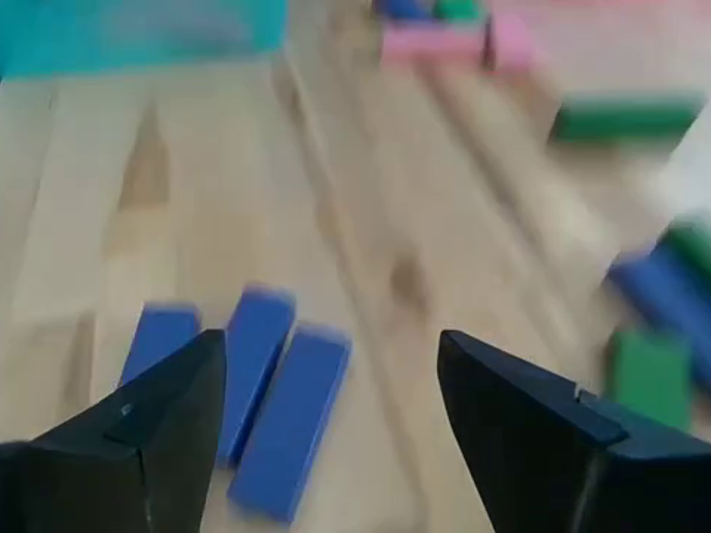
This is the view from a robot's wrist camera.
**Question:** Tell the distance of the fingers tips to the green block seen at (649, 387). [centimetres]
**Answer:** 14.8 centimetres

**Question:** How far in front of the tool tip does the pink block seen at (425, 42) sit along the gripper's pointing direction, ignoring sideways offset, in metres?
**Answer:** 0.291 metres

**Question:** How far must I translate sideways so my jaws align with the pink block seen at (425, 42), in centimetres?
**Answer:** Right 8.1 centimetres

